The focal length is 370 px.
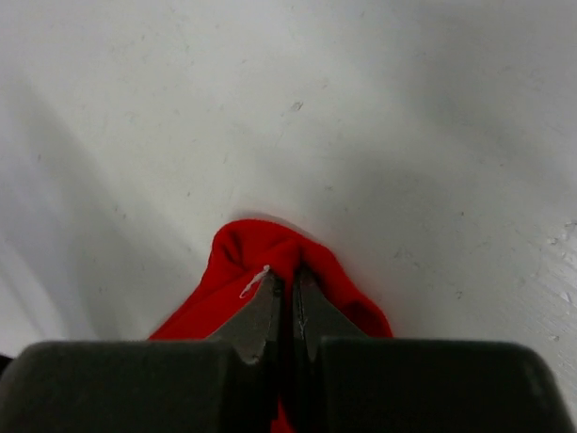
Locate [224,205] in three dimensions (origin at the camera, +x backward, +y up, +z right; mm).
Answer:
(-166, 5, -29)

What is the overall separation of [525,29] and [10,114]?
29.8cm

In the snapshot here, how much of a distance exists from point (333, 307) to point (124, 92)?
0.517 ft

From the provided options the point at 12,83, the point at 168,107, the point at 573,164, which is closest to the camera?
the point at 573,164

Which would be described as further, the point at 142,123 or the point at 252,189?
the point at 142,123

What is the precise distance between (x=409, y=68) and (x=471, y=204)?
0.047 meters

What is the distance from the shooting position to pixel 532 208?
0.106 metres

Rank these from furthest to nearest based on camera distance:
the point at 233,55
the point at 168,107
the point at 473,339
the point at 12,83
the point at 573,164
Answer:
the point at 12,83
the point at 168,107
the point at 233,55
the point at 473,339
the point at 573,164

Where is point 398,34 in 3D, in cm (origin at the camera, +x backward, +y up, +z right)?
(-11.8, 5.8, 3.5)

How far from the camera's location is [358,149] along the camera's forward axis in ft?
0.428

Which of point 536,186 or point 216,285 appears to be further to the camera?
point 216,285

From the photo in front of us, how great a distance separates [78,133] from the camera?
21.5 centimetres

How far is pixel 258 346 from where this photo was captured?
73 mm

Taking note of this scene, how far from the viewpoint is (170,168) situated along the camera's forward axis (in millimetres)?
180

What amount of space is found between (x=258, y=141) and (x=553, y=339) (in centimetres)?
12.1

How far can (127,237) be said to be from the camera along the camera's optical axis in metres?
0.206

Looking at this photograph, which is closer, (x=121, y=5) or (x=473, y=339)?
(x=473, y=339)

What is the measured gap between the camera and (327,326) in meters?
0.087

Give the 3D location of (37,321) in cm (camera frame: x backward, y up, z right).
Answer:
(-28.0, -8.0, -19.2)

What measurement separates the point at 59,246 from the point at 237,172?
0.162 metres

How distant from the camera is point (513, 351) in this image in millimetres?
33

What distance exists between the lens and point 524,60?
102 mm

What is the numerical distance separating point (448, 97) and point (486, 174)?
2.6 cm
